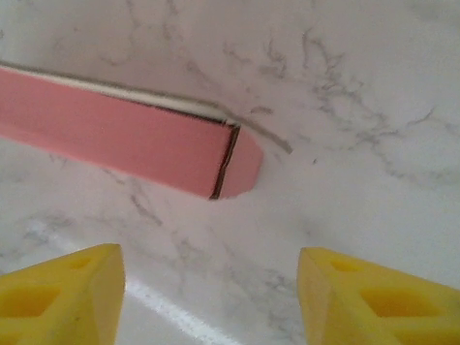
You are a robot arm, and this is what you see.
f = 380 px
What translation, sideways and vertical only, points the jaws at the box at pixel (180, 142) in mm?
left 11 mm and up 6 mm
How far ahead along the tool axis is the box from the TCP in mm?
51 mm
